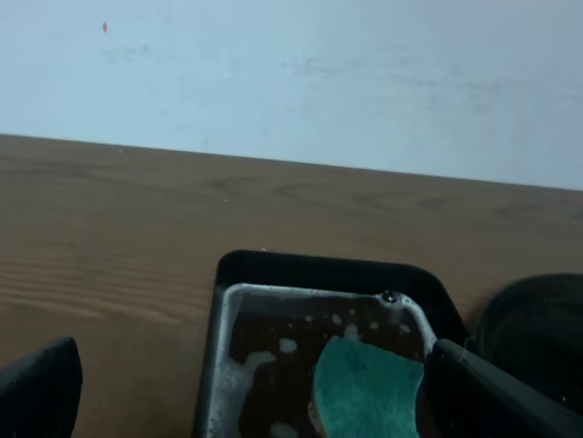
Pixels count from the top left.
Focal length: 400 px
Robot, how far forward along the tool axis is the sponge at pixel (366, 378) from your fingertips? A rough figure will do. 11cm.
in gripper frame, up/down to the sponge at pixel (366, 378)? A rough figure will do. A correction of 13cm down.
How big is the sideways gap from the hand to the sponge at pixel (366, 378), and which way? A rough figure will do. Roughly 7cm to the right for the sponge at pixel (366, 378).
